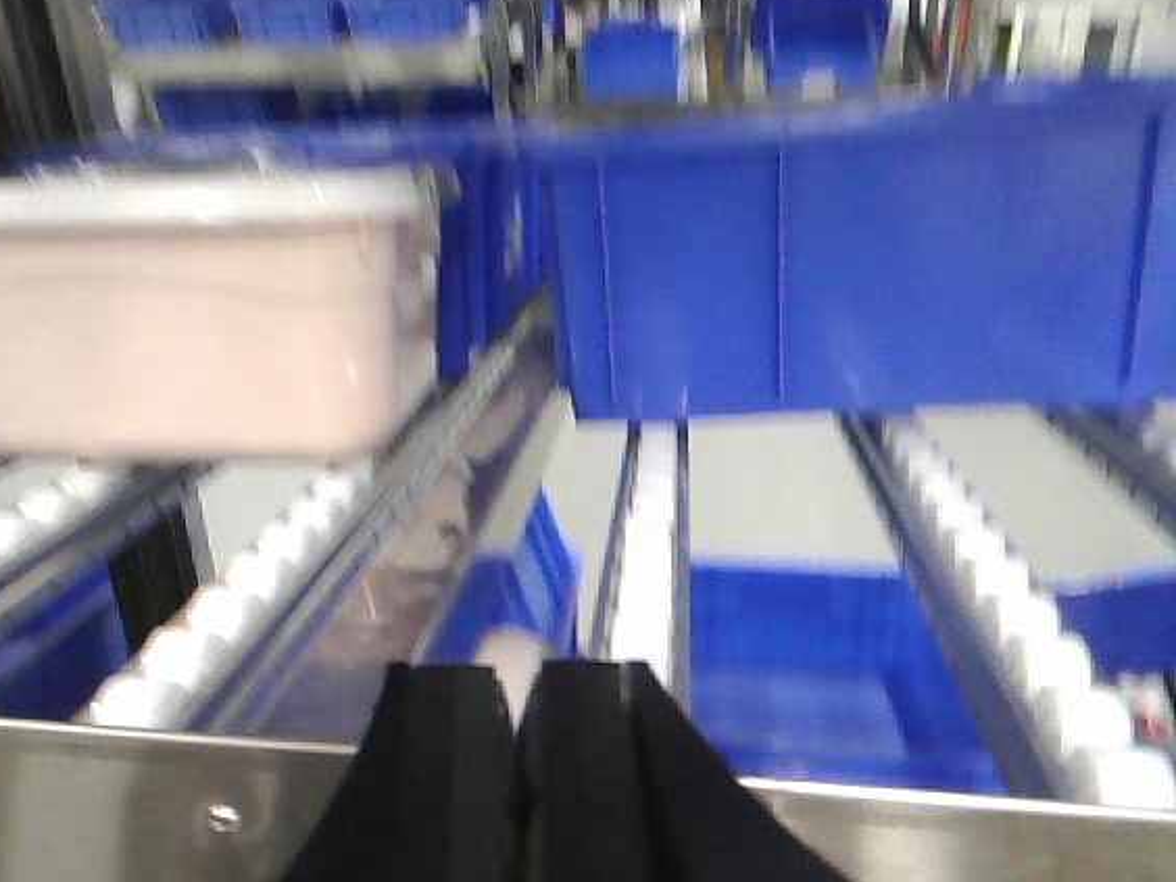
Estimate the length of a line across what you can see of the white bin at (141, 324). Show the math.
True size ≈ 15.4 cm
Edge pixels: (138, 177), (144, 458)
Size in the image = √((144 − 138)² + (458 − 177)²) = 281 px
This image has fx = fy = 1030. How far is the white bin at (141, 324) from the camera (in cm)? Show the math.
Depth = focal length × true size ÷ size in the image = 1030 × 15.4 ÷ 281 = 56.4 cm
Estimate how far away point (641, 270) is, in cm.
59.1
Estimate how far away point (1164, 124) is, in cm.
51.5
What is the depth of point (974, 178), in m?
0.543
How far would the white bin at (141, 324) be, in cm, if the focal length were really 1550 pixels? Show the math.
Depth = focal length × true size ÷ size in the image = 1550 × 15.4 ÷ 281 = 84.9 cm
